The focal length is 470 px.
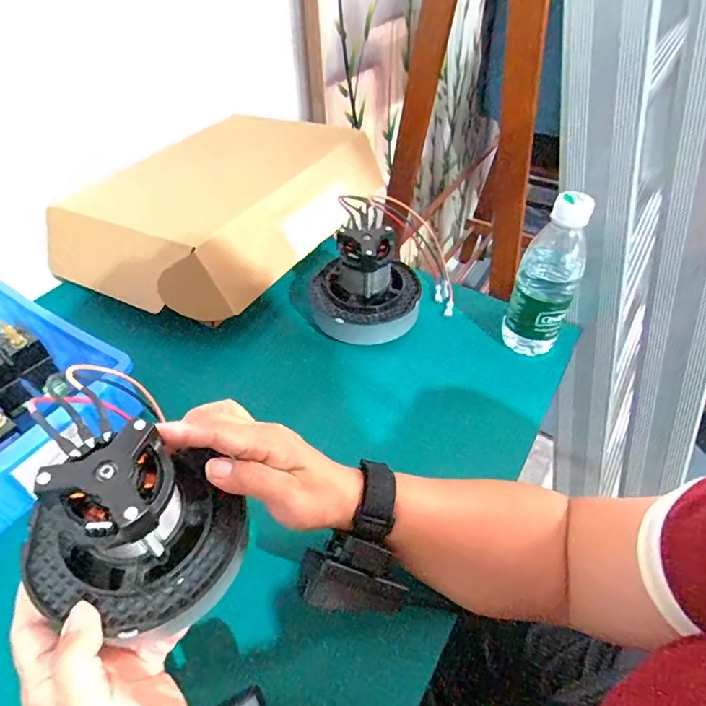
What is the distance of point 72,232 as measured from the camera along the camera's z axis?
0.551 meters

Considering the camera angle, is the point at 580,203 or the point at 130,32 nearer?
the point at 580,203

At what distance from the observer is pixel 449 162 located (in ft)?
5.473

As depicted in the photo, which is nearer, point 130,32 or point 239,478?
point 239,478

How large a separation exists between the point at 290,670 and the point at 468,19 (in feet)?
5.221

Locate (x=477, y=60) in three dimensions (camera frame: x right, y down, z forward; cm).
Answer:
(37.0, -86.7, 140.3)

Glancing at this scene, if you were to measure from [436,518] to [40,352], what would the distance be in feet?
1.283

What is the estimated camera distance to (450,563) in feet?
1.072

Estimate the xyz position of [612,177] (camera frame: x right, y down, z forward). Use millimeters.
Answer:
(339, -228, 616)

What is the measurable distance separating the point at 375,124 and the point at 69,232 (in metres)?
0.808

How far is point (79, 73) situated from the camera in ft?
3.025

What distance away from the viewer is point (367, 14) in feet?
3.049

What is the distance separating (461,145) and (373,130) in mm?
593

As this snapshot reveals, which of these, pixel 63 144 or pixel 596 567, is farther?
pixel 63 144

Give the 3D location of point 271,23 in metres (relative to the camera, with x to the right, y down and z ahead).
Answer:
(-0.145, -0.588, 0.843)

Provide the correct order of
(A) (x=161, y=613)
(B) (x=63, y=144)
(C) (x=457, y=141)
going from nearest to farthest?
(A) (x=161, y=613) → (B) (x=63, y=144) → (C) (x=457, y=141)

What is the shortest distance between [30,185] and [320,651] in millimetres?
1086

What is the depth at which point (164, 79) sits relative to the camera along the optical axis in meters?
0.945

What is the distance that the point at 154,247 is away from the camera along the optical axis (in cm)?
49.3

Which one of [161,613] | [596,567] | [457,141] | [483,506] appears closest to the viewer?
[161,613]

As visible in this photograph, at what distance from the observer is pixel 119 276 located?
0.517 m

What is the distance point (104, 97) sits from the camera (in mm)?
959

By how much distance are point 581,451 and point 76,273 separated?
0.726m
